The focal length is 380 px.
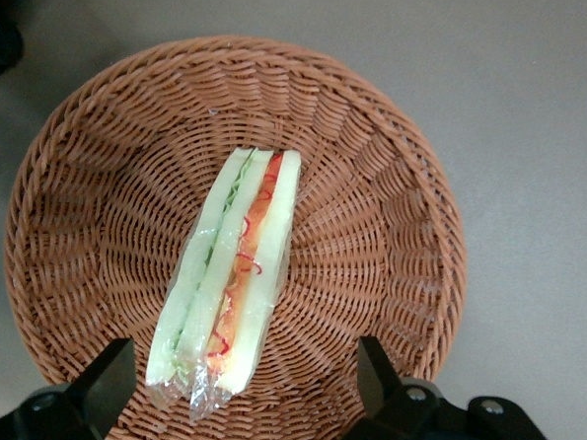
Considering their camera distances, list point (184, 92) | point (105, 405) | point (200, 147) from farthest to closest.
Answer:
point (200, 147) → point (184, 92) → point (105, 405)

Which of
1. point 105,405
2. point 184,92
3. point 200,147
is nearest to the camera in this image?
point 105,405

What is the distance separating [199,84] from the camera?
0.783 feet

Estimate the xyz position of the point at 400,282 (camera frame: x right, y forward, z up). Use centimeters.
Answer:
(7.6, 27.1, -4.5)

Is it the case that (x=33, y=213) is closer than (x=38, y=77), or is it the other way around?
(x=33, y=213)

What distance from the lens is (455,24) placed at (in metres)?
0.259

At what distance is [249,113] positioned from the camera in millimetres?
262

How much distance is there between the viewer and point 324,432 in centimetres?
27.1

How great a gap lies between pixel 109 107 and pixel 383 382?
0.216 meters

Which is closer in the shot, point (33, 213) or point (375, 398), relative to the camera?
point (375, 398)

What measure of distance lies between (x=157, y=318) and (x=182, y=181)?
0.358ft

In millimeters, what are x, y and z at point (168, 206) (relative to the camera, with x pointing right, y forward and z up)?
(-90, 276, 10)

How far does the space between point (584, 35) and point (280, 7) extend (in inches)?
8.15

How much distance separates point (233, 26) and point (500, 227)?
24.0 cm

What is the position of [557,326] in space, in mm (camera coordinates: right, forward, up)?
(203, 288, -81)

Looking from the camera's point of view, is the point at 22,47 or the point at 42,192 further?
the point at 22,47

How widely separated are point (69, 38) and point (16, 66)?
0.045m

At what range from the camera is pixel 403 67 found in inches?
10.43

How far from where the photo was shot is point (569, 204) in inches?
10.77

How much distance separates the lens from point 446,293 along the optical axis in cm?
23.1

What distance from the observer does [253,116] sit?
26.3 cm

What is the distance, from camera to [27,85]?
28.0 cm

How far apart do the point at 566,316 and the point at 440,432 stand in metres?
0.258
